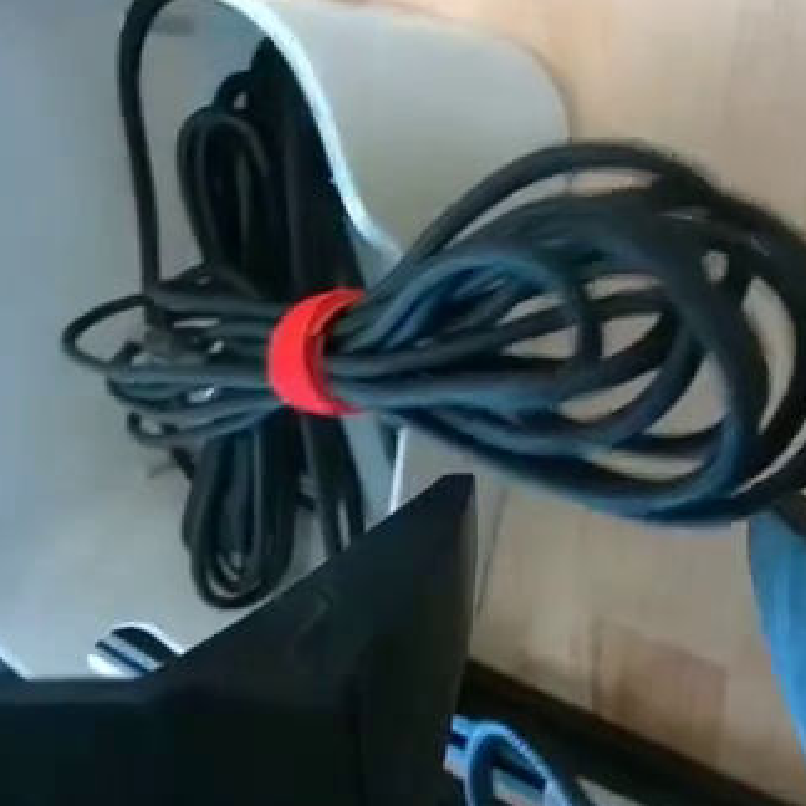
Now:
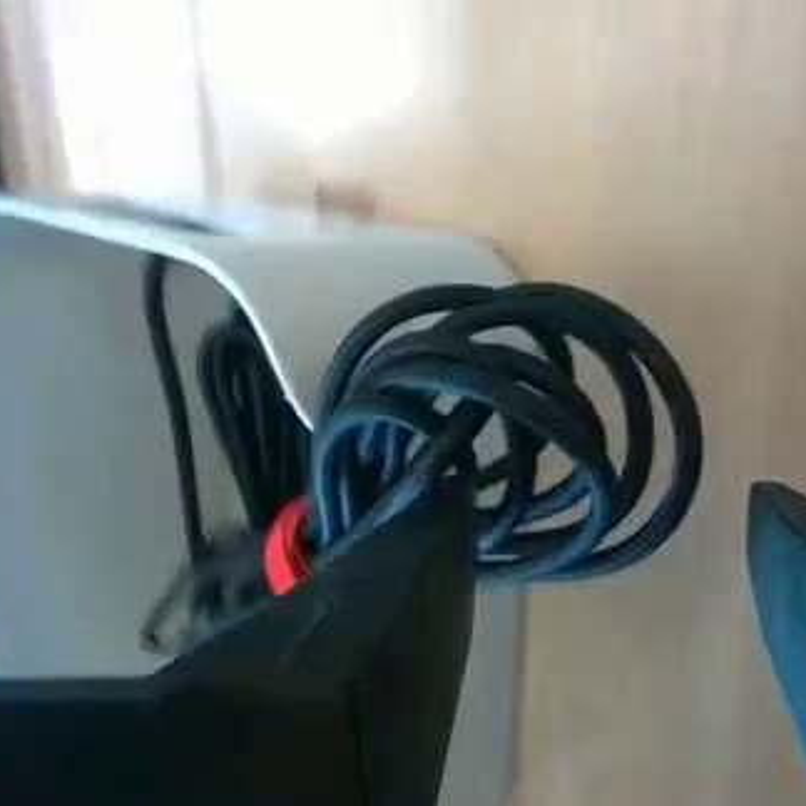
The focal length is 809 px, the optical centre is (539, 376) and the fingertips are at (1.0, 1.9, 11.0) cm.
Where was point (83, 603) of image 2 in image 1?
[42, 412]
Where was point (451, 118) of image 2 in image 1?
out of view
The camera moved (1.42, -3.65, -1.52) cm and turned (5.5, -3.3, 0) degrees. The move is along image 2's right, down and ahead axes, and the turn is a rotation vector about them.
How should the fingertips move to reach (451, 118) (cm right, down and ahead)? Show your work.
Match in image 1: out of view, so can't triangulate
Estimated depth ≈ 19.7 cm
Right of the camera = (x - centre x) * depth / focal length = (451 - 539) * 19.7 / 809 = -2.1 cm
Down from the camera = (y - centre y) * depth / focal length = (118 - 376) * 19.7 / 809 = -6.3 cm
Offset = (right, down, depth) - fingertips = (-2.1, -6.3, 19.7) - (1.0, 1.9, 11.0) = (-3.1, -8.2, 8.7) cm
Between the fingers? no
